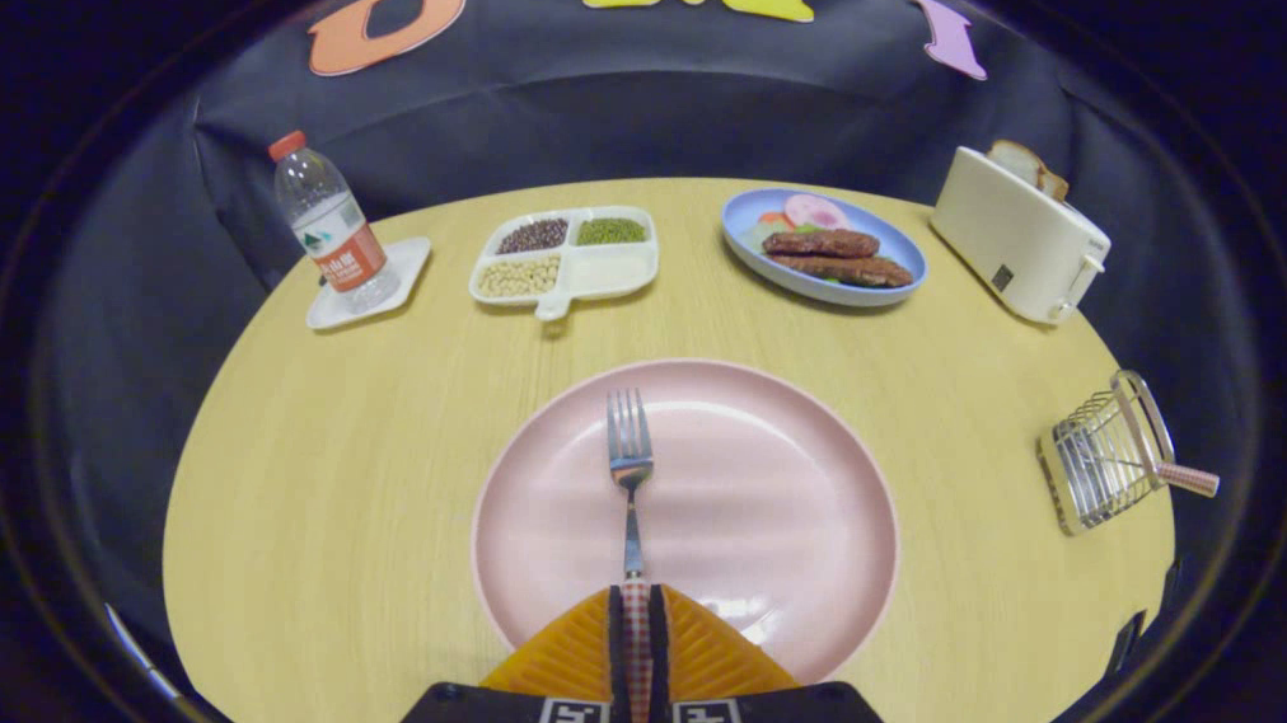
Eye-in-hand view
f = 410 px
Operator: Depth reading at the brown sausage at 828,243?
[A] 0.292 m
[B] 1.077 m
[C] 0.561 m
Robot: A
